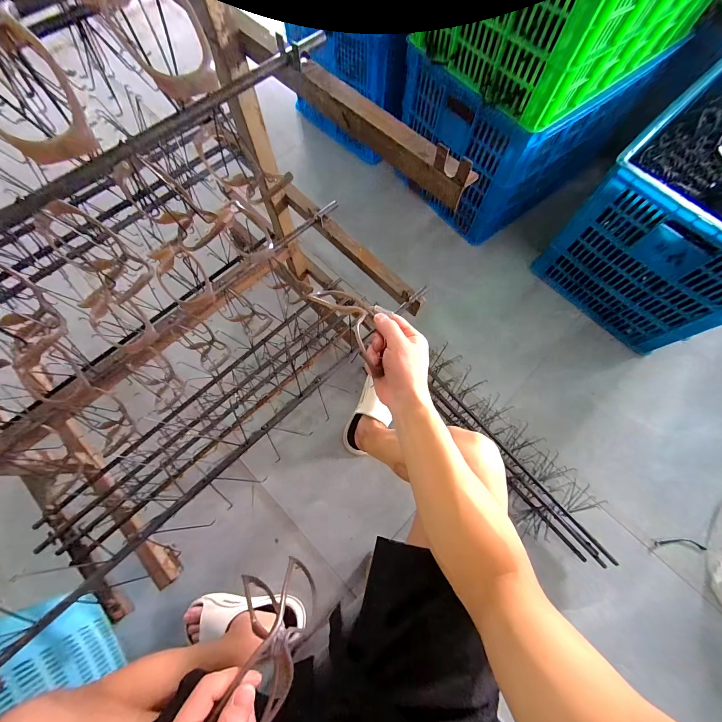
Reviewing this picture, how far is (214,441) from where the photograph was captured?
648 millimetres

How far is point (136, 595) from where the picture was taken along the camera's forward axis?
69.4 cm

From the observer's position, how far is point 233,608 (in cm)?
69.4

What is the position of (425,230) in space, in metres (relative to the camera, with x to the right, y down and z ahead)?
(0.233, -0.470, 1.115)

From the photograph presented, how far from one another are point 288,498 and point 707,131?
142.7 centimetres

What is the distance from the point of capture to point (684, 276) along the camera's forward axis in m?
0.738

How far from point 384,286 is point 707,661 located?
44.98 inches

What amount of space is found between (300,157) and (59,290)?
938 millimetres

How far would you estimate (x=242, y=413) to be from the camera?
66.5cm

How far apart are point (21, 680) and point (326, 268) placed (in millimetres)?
1104

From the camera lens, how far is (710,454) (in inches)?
34.89

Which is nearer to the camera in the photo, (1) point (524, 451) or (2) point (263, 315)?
(2) point (263, 315)

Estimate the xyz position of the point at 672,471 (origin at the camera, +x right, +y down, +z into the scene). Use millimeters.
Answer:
(856, 304, 848)

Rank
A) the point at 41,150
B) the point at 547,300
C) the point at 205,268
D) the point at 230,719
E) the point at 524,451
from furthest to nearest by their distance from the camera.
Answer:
1. the point at 547,300
2. the point at 524,451
3. the point at 205,268
4. the point at 230,719
5. the point at 41,150

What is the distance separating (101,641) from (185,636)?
0.156m

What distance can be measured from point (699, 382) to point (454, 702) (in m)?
1.262

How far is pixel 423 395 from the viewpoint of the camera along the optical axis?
0.345m

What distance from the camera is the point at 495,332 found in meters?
0.964

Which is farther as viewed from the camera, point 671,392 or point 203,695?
point 671,392

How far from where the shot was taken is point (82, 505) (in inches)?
23.31

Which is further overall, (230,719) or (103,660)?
(103,660)

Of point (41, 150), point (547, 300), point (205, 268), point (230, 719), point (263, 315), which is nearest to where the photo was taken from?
point (41, 150)

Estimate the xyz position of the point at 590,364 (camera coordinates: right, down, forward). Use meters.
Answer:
(0.728, 0.011, 0.977)
